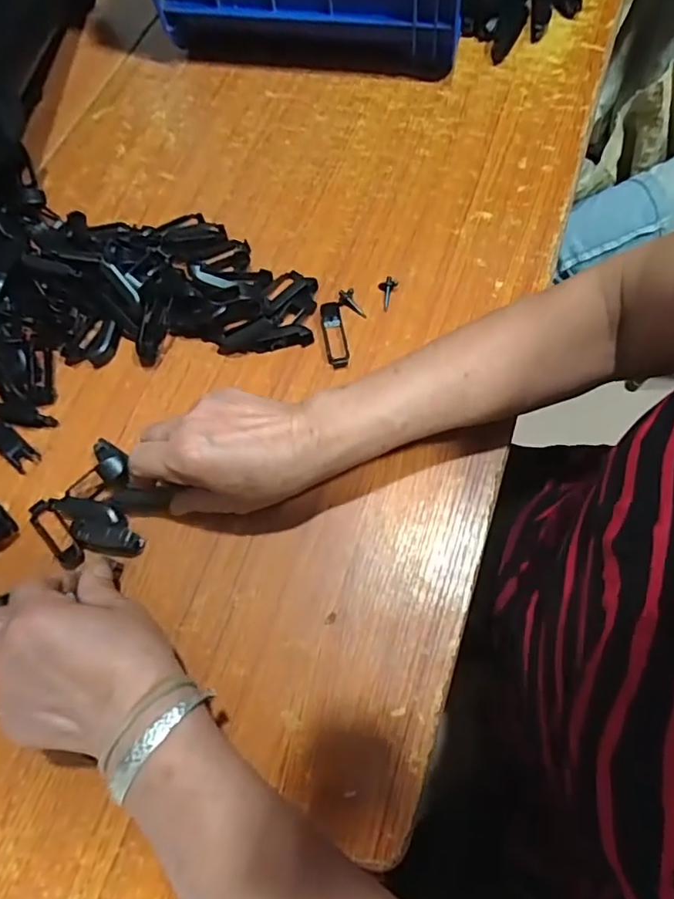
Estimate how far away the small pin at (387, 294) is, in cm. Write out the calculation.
Endpoints: (395, 279), (383, 309)
Physical size ≈ 2.8 cm
Apparent size = √((395 − 383)² + (309 − 279)²) = 32 px
Focal length ≈ 550 px
Depth = focal length × physical size / apparent size = 550 × 2.8 / 32 = 48.1 cm
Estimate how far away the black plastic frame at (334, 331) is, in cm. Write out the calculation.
Endpoints: (327, 302), (340, 369)
Physical size ≈ 5.6 cm
Apparent size = √((340 − 327)² + (369 − 302)²) = 68 px
Depth = focal length × physical size / apparent size = 550 × 5.6 / 68 = 45.3 cm
